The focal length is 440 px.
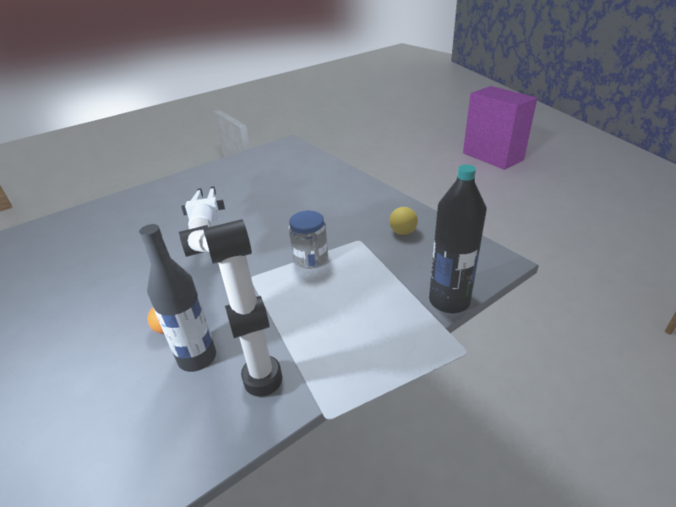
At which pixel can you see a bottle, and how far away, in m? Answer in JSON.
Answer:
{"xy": [457, 243], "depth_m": 0.820}

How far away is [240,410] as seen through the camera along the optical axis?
2.528 feet

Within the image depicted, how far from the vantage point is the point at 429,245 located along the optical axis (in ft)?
3.670

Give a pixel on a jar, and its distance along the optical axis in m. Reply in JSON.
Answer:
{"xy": [308, 239], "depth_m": 1.007}

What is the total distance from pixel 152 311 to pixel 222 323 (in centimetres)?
14.1

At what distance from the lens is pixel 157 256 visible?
705mm

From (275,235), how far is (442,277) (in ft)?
1.629

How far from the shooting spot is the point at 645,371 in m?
1.787

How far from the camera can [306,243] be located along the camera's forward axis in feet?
3.327

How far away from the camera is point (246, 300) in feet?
2.236

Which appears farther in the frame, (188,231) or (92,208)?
(92,208)

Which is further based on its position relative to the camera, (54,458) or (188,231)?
(188,231)

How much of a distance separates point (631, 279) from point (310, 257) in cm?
193.8

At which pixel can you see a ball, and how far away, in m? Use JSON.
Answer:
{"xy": [403, 220], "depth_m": 1.112}

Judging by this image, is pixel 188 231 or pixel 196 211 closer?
pixel 188 231

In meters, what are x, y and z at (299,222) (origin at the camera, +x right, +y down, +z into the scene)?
(-0.088, -0.071, 1.015)

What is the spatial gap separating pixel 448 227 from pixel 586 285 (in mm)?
1744

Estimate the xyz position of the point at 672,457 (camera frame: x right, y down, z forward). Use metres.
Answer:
(1.135, 0.693, 1.508)

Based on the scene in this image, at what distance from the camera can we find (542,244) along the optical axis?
2.482 meters

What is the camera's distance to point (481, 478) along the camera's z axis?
1.487 m
